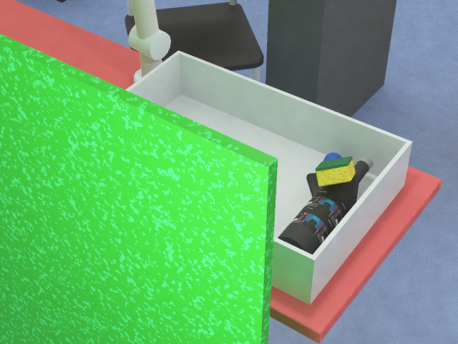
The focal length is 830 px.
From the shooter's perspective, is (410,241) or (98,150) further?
(410,241)

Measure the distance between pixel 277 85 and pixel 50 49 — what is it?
1087 mm

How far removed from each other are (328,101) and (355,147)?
51.40 inches

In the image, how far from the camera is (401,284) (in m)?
2.675

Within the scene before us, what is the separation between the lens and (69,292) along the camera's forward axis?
4.905ft

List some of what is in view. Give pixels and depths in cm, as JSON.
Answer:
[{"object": "bottle", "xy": [325, 211], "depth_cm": 159.7}]

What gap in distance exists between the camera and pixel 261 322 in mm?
1175

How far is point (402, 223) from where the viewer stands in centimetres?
169.0

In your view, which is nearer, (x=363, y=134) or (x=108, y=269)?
(x=108, y=269)

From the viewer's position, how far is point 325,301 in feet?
5.039

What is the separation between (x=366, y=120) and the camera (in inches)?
131.00

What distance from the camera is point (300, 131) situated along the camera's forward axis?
1.856 metres

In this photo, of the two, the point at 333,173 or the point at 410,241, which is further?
the point at 410,241

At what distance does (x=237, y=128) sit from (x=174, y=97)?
0.619ft

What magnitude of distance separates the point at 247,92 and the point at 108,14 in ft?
7.292

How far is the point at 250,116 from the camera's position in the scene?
1922 millimetres

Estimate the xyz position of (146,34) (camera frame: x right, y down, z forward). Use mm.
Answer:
(-191, -318, 1918)

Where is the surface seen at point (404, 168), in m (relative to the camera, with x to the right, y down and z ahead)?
(0.365, -0.008, 1.726)
